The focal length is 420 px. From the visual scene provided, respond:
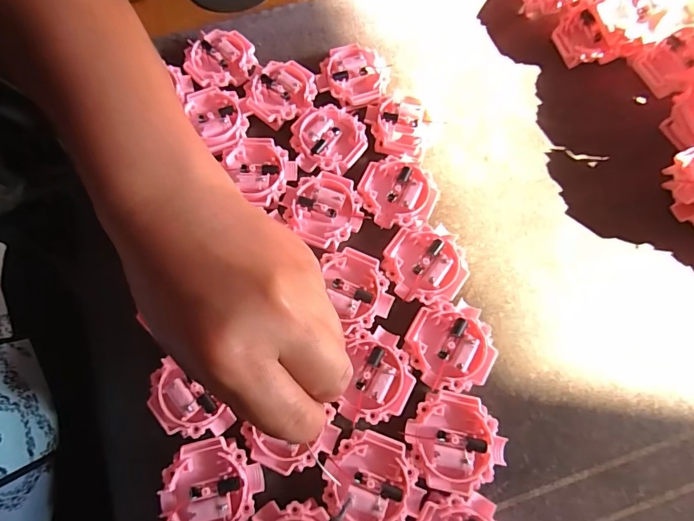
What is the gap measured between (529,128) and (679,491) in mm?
252

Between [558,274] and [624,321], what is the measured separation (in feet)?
0.164

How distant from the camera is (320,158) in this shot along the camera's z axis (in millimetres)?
294

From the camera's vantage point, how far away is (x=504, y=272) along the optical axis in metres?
0.290

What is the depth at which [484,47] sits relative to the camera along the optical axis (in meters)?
0.352

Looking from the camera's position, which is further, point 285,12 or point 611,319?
point 285,12

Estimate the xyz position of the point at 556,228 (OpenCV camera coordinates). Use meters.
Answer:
(0.146, -0.023, 0.303)

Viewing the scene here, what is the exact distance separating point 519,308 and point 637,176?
138 millimetres

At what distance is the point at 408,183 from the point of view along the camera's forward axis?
0.950 ft

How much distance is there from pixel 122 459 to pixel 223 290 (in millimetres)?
256

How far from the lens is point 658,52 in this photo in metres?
0.316

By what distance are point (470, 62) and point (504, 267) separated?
0.579 ft

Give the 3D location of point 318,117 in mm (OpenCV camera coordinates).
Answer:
(-21, -104, 303)

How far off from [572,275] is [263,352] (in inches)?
9.07

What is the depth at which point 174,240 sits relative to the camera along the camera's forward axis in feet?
0.551

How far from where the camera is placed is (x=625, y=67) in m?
0.345

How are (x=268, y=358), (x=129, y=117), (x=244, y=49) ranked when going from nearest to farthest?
1. (x=268, y=358)
2. (x=129, y=117)
3. (x=244, y=49)

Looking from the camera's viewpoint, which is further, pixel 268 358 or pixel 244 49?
pixel 244 49

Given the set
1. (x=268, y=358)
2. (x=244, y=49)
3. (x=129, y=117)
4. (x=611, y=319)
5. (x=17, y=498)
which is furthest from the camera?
(x=244, y=49)

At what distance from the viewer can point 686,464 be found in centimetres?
25.8

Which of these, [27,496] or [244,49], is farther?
[244,49]

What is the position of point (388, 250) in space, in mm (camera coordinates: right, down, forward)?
(27, -6, 276)

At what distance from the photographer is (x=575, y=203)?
12.13 inches
